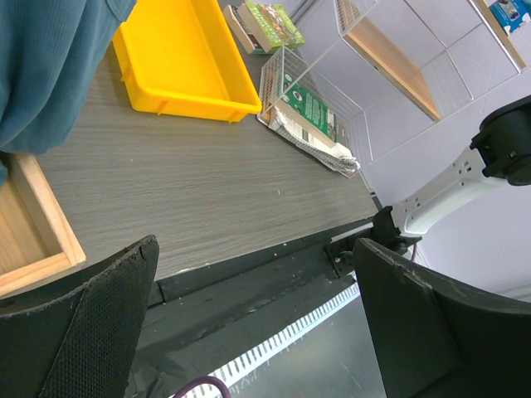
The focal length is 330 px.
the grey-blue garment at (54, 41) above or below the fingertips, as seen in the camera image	Above
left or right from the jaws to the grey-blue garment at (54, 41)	Left
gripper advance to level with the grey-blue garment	5.5 inches
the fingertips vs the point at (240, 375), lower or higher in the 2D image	Higher
